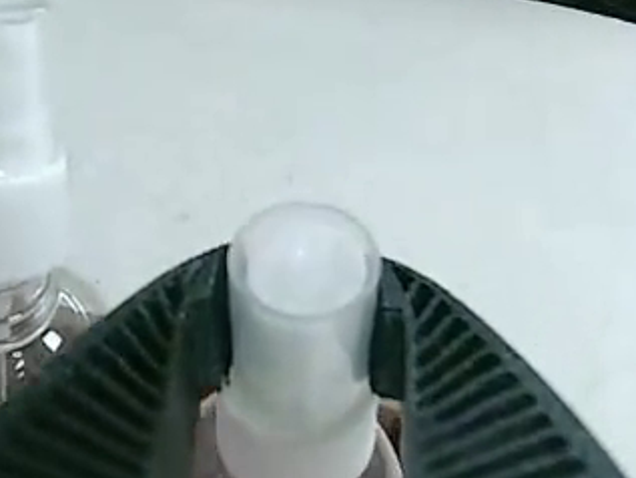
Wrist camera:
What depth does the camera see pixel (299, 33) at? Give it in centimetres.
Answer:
38.4 cm.
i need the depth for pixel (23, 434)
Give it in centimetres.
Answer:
Estimated at 9.9 cm.
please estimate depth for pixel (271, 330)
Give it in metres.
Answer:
Somewhere near 0.126 m.
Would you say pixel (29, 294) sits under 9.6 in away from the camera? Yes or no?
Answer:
yes
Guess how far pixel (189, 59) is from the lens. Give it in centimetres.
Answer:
I'd estimate 36.5 cm.
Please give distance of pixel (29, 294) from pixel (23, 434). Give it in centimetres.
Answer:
About 5.7 cm.
